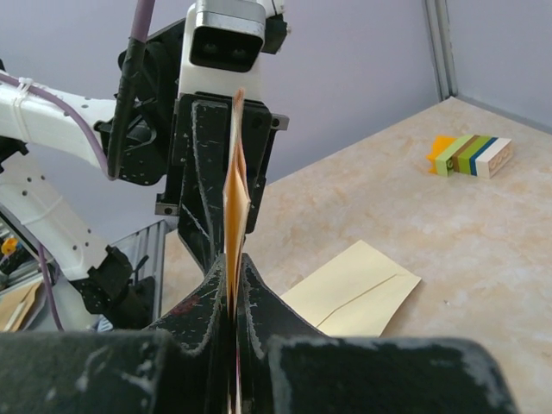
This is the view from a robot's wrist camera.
What distance separates the envelope at (354, 289) from the camera? No need to be exact.
52 centimeters.
What distance separates the surface at (381, 160) from the camera? No need to be exact.
75 centimeters.
What distance separates the surface at (539, 183) from the camera? No need to be exact.
56 centimeters.
What distance separates the surface at (549, 205) from the camera? No need to be exact.
52 centimeters.
What distance separates the surface at (406, 245) from the camera? No need to be exact.
55 centimeters.
What distance separates the surface at (176, 263) from the camera? No need to be exact.
74 centimeters.
